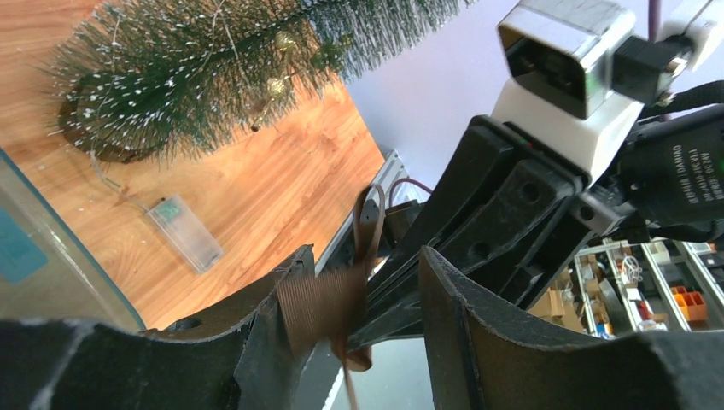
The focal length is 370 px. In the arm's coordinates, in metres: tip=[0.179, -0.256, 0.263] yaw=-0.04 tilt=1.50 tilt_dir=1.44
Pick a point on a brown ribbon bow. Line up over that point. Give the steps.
Brown ribbon bow: at (323, 301)
Where the gripper would land: (95, 338)
Error right in the picture ~ -0.013 m (as if seen from straight overhead; perspective puts the point's pixel right of the landing spot)
Error up in the picture ~ -0.022 m (as if seen from straight overhead; perspective puts the point's pixel above the landing spot)
Picture right, in the arm's axes = (cos(yaw), sin(yaw)) = (cos(-0.04), sin(-0.04)) = (0.999, -0.040)
Picture up, in the arm's axes = (-sin(yaw), cos(yaw)) = (0.040, 0.999)
Move = error right * picture right + error up * picture up = -0.013 * (0.999, -0.040) + (-0.022) * (0.040, 0.999) = (-0.014, -0.021) m
New position = tip + move = (0.179, -0.256) + (-0.014, -0.021) = (0.165, -0.277) m
Distance to move = sqrt((-0.014)**2 + (-0.021)**2) = 0.025 m
Lined up before moving (within 0.02 m)? 0.025 >= 0.02, so no
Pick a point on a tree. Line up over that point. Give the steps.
Tree: at (179, 68)
Where the gripper would land: (95, 338)
Error right in the picture ~ -0.062 m (as if seen from straight overhead; perspective puts the point's pixel right of the landing spot)
Error up in the picture ~ 0.128 m
Picture right, in the arm's axes = (cos(yaw), sin(yaw)) = (cos(-0.04), sin(-0.04)) = (0.999, -0.040)
Picture up, in the arm's axes = (-sin(yaw), cos(yaw)) = (0.040, 0.999)
Move = error right * picture right + error up * picture up = -0.062 * (0.999, -0.040) + 0.128 * (0.040, 0.999) = (-0.057, 0.130) m
New position = tip + move = (0.179, -0.256) + (-0.057, 0.130) = (0.122, -0.126) m
Distance to move = sqrt((-0.057)**2 + 0.130**2) = 0.142 m
Lined up before moving (within 0.02 m)? 0.142 >= 0.02, so no
